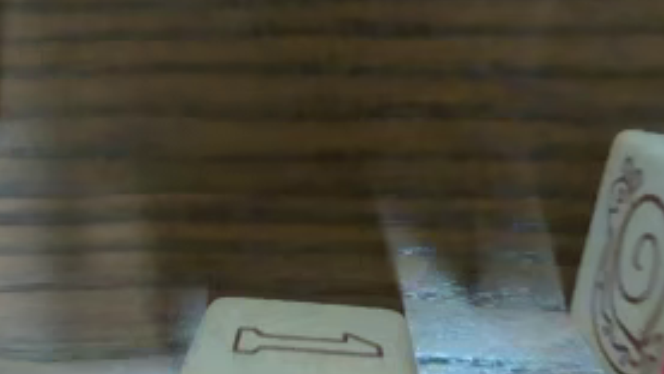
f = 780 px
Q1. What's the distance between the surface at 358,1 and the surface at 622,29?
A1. 3.6 centimeters

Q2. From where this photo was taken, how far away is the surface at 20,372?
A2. 11.8 centimeters

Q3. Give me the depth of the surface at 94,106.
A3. 10.9 centimeters

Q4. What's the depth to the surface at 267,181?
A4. 11.1 centimeters

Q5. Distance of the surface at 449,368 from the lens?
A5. 11.7 centimeters

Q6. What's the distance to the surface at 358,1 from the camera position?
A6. 10.6 centimeters

